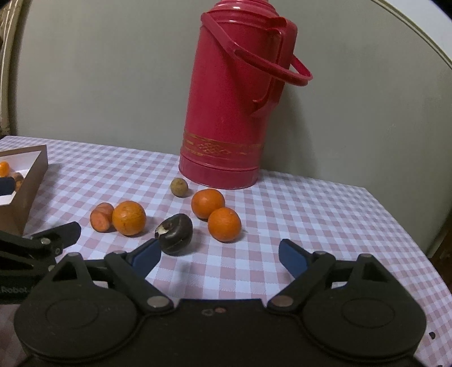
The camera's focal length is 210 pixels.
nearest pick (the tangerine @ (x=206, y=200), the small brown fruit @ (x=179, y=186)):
The tangerine
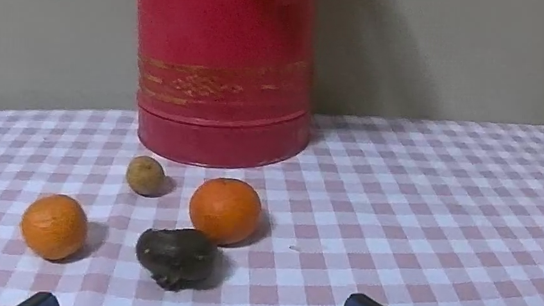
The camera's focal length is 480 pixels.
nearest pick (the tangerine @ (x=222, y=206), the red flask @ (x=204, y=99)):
The tangerine
